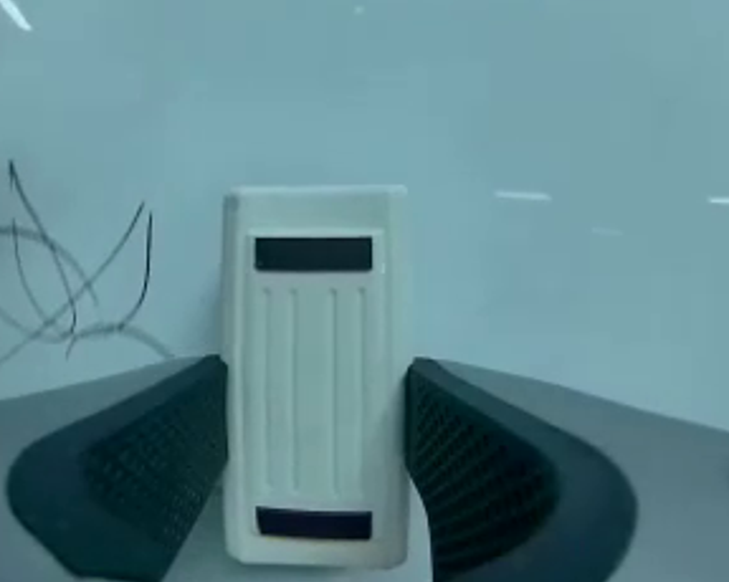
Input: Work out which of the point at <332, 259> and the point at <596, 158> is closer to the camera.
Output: point at <332, 259>
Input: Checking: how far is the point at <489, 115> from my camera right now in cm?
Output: 12
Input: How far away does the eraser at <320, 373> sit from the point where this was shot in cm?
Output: 10
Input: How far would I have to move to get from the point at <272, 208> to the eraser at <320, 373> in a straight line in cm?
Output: 4
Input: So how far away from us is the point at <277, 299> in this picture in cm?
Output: 10
